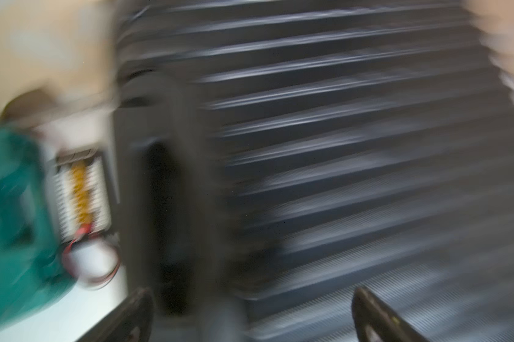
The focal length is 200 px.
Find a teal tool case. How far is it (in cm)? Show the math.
Location: (15, 277)
Edge pixels: (17, 133), (17, 318)
Span in the image = 318 - 133 = 185 px
True span ≈ 22.4 cm
Distance from the camera = focal length * true span / span in the image = 200 * 22.4 / 185 = 24.2 cm
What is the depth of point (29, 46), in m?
0.274
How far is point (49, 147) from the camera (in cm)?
32.5
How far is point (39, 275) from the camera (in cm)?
24.8
